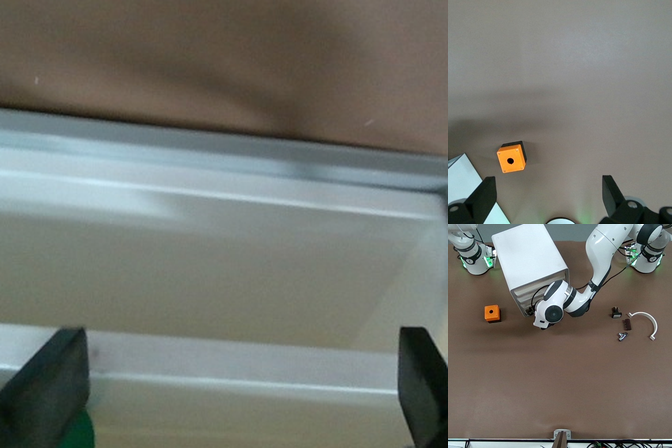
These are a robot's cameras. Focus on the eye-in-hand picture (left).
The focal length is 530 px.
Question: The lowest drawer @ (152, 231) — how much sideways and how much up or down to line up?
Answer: left 0.040 metres and up 0.028 metres

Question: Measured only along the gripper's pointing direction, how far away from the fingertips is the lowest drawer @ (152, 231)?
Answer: approx. 0.050 metres

